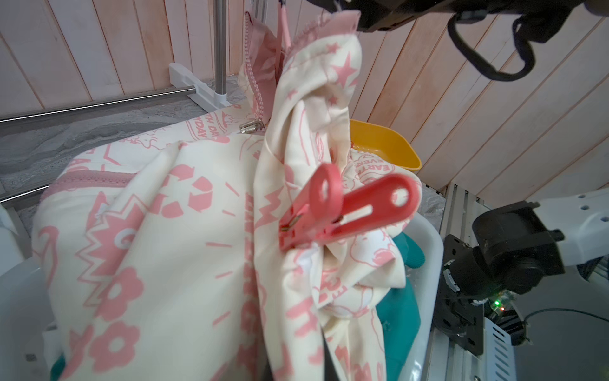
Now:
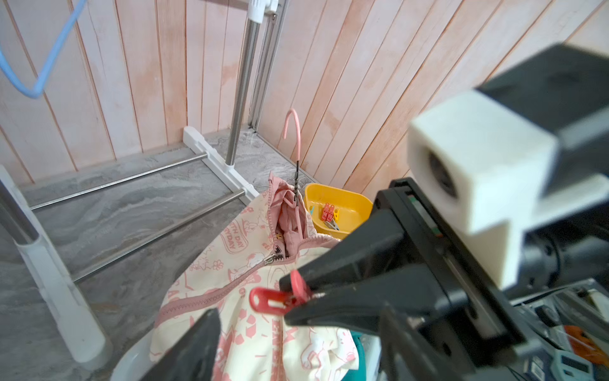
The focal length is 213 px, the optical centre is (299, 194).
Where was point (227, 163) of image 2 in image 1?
[218, 92]
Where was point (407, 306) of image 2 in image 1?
moved
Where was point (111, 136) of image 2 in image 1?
[80, 66]
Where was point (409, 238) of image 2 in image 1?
moved
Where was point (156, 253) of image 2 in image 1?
hidden
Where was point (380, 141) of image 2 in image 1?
[408, 56]
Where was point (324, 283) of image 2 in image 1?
moved
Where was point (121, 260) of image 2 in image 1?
hidden
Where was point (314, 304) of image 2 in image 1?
moved
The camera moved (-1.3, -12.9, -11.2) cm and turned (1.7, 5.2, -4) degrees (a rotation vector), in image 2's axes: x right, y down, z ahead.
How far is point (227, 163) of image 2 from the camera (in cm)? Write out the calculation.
Same point in image 1: (218, 92)
Lens distortion: small, but non-square pixels can throw off triangulation
Depth: about 54.9 cm
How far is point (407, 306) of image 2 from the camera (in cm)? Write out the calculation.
Same point in image 1: it moved, so can't triangulate
Depth: about 9.8 cm
